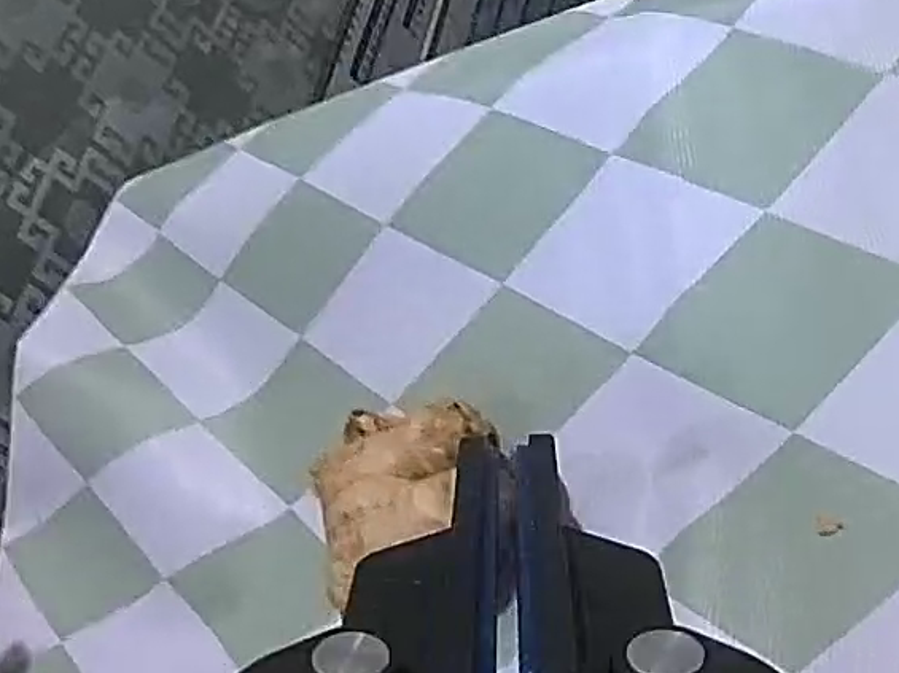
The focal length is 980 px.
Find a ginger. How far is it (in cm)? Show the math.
Pixel: (387, 487)
Opposite edges: (321, 535), (475, 408)
Size in pixels = sqrt((475 - 321)^2 + (535 - 408)^2) = 200 px
Actual size ≈ 3.2 cm
Distance from the camera = focal length * actual size / size in pixels = 980 * 3.2 / 200 = 15.7 cm
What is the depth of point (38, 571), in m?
0.189
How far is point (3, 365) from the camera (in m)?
0.565
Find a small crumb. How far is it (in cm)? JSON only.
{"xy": [826, 525], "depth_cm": 11.9}
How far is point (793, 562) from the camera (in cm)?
11.9
